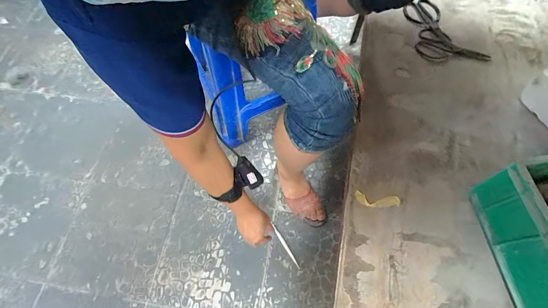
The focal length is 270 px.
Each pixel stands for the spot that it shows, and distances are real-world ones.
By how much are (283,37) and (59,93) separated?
0.957 metres

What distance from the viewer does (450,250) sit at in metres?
0.530

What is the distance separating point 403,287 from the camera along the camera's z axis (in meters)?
0.500

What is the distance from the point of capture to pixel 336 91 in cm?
38.9

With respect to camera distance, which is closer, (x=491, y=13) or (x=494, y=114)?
(x=494, y=114)

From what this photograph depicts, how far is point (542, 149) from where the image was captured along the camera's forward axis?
61.3cm

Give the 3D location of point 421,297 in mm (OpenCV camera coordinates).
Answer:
(267, 261, 495)

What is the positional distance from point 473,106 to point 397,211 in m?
0.351

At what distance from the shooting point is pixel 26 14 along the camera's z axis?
1.097 meters

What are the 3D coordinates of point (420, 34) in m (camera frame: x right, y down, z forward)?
(0.407, -0.331, 0.756)

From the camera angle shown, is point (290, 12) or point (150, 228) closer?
point (290, 12)

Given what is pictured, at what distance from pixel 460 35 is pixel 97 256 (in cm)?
118.5

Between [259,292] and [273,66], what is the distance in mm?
596

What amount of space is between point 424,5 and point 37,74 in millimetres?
1316

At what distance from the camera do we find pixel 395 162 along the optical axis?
598 mm

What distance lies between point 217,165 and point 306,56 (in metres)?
0.240

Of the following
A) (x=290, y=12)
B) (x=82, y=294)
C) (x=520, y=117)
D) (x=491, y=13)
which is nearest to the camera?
(x=290, y=12)

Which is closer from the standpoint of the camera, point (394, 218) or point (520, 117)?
point (394, 218)

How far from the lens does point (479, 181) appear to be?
0.581 m

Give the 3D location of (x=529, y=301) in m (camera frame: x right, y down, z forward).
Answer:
(0.433, 0.250, 0.462)

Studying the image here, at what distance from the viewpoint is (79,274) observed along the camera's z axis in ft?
2.436

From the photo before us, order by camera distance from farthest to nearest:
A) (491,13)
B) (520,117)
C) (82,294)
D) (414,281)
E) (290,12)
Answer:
(491,13)
(82,294)
(520,117)
(414,281)
(290,12)

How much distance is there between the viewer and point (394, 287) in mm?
500
